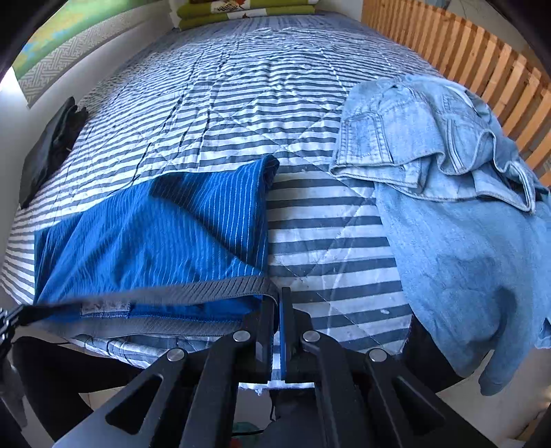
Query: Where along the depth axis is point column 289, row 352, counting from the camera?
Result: In this image, the depth of point column 289, row 352 is roughly 7.1 cm.
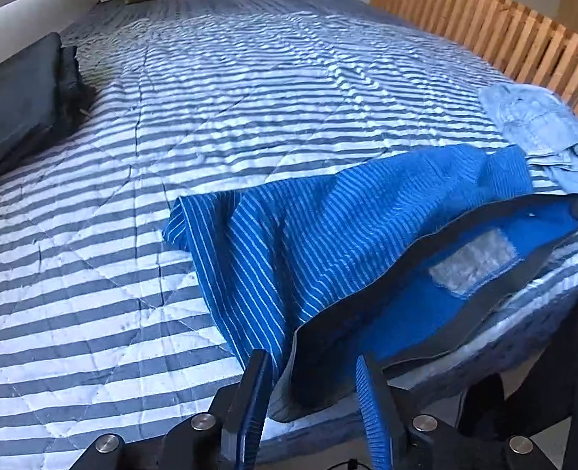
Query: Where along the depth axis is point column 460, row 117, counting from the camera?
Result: In this image, the depth of point column 460, row 117 is roughly 43.3 cm.
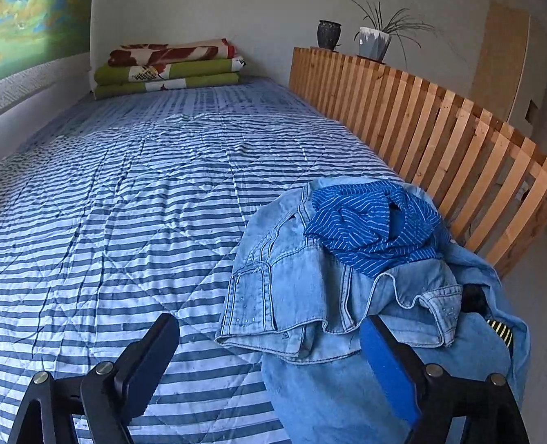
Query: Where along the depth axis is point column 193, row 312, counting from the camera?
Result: In this image, the depth of point column 193, row 312 is roughly 25.5 cm.
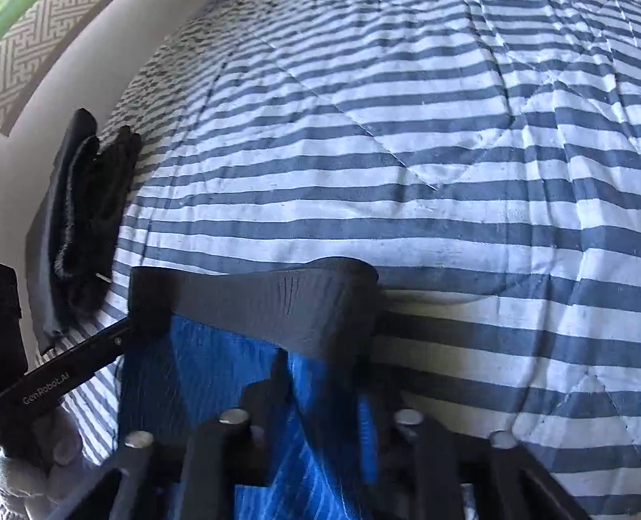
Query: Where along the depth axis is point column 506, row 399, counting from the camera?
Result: In this image, the depth of point column 506, row 399 is roughly 9.0 cm.
